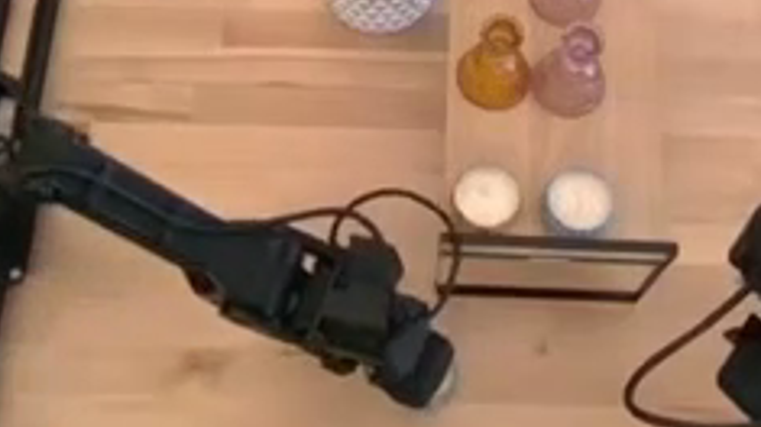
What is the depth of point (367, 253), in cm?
92.1
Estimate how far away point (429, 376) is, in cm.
86.9
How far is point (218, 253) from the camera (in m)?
0.749
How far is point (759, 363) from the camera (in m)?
0.684
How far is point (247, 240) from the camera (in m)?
0.763
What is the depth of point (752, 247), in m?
0.687
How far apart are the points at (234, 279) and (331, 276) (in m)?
0.084
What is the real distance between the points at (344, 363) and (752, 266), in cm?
37.6
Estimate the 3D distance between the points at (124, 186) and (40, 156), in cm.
6.1
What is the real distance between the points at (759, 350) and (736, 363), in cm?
1.8
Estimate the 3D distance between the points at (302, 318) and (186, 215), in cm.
12.5
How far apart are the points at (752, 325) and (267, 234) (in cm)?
35.6
